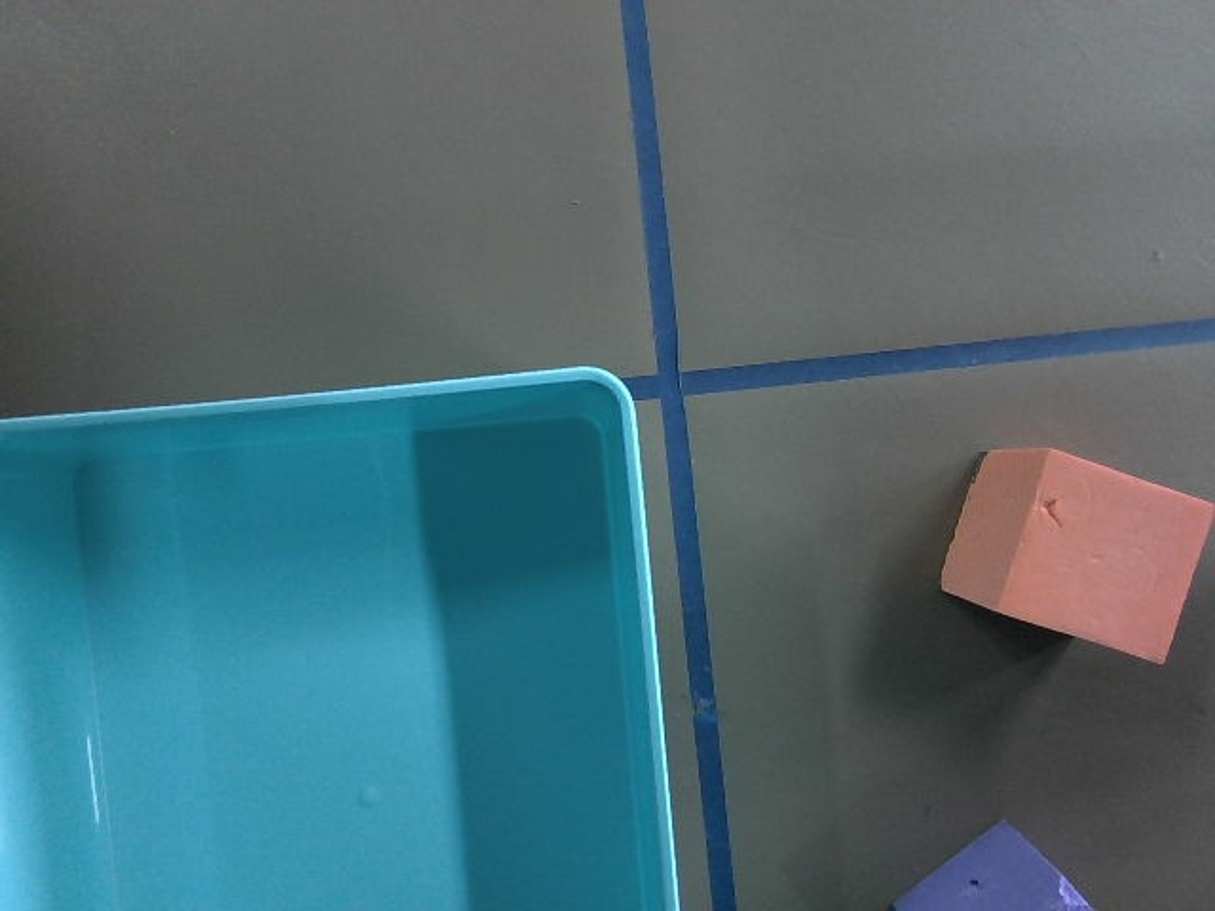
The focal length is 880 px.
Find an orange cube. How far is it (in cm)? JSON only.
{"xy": [1069, 545], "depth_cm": 31.0}
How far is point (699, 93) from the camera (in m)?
0.364
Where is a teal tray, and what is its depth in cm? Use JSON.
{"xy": [327, 640], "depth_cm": 36.5}
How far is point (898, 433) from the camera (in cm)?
36.7
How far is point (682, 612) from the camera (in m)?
0.367
